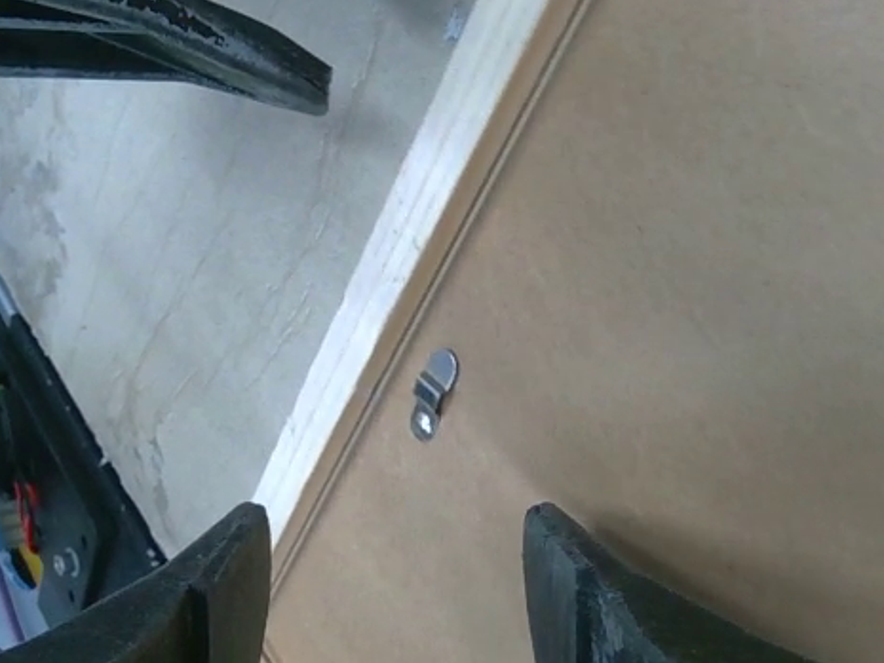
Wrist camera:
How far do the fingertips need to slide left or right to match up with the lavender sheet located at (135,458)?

Lavender sheet not visible.

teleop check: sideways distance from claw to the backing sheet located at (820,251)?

Right by 6.4 cm.

